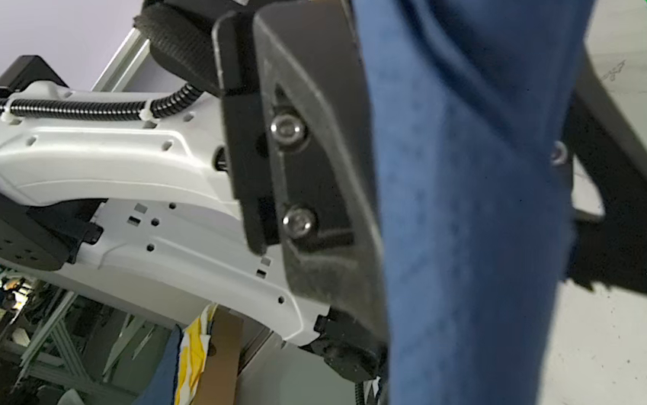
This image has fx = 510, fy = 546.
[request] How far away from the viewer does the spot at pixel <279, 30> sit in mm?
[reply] ~107 mm.
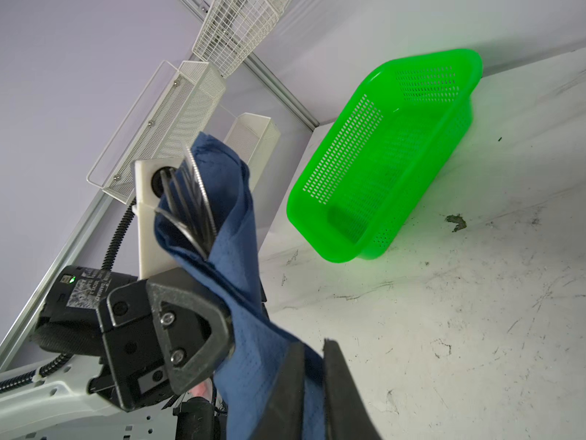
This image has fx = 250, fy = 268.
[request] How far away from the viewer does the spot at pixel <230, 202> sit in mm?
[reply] ~125 mm.
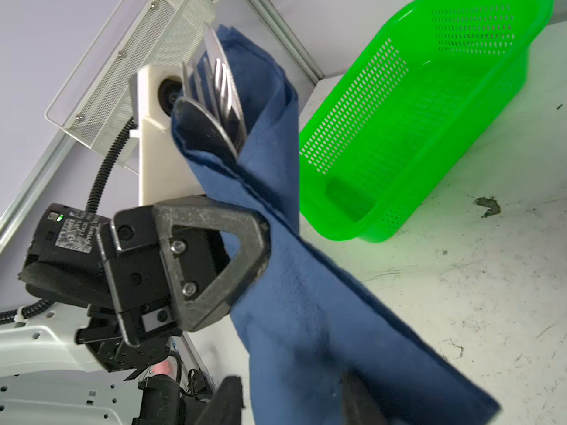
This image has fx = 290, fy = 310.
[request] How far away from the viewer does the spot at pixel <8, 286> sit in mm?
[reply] ~558 mm.
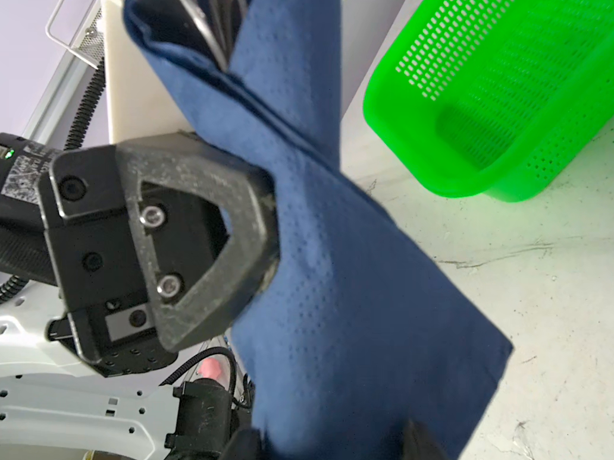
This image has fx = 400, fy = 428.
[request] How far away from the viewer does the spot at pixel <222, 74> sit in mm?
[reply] ~80 mm.
